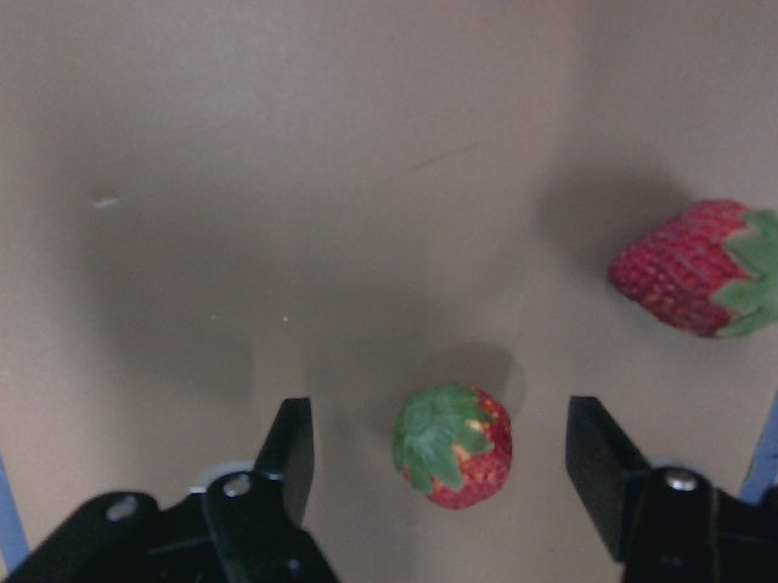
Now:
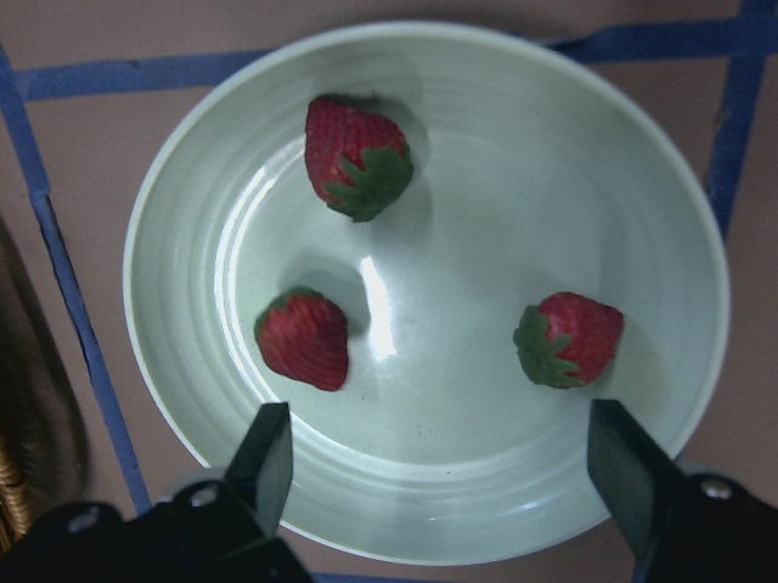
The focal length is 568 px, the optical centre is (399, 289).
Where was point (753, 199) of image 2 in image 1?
out of view
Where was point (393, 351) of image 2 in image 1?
out of view
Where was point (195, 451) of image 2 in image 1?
out of view
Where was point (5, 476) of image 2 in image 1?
out of view
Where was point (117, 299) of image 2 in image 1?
out of view
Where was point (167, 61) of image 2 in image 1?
out of view
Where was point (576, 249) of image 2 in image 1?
out of view
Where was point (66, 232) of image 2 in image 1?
out of view
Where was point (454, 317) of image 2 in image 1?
out of view
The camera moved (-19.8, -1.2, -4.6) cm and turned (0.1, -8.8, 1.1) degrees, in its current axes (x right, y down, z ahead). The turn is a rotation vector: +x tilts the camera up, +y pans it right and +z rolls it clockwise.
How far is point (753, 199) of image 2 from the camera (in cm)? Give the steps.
Same point in image 1: out of view, so can't triangulate
Estimated depth ≈ 19.2 cm
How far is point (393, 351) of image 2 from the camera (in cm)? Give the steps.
Same point in image 1: out of view, so can't triangulate
Estimated depth ≈ 22.7 cm
